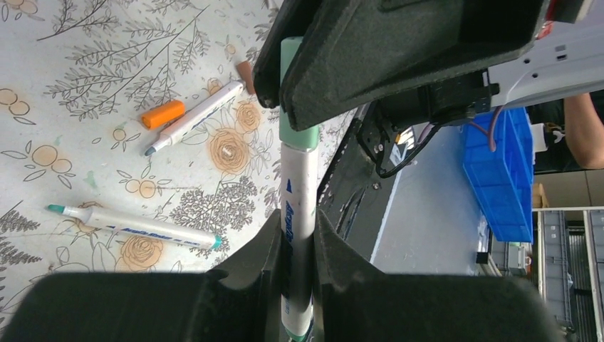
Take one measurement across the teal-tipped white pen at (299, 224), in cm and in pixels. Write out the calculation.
Real size ≈ 1.2 cm
Opposite edges: (281, 224), (314, 224)
Size in pixels = 314 - 281 = 33 px
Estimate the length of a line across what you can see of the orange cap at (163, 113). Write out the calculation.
Real size ≈ 3.3 cm
Opposite edges: (143, 123), (184, 104)
Size in pixels = sqrt((184 - 143)^2 + (123 - 104)^2) = 45 px
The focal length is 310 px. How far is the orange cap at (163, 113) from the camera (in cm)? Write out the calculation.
Distance from the camera = focal length * real size / size in pixels = 310 * 3.3 / 45 = 22.7 cm
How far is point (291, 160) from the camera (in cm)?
9.9
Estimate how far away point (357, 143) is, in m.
0.414
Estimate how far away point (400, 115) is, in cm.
44.4
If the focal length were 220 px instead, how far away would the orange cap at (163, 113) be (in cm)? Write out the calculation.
Distance from the camera = focal length * real size / size in pixels = 220 * 3.3 / 45 = 16.1 cm
